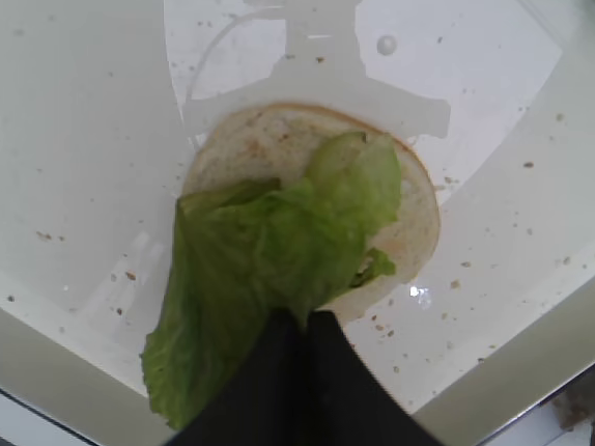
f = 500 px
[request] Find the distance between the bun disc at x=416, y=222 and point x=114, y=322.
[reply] ~12.5 cm
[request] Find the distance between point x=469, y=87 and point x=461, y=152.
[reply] ~2.2 cm
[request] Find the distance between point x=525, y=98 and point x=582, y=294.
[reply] ~8.1 cm
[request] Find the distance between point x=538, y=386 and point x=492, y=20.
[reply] ~13.1 cm
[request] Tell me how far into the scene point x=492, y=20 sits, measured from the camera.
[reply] ~15.3 cm
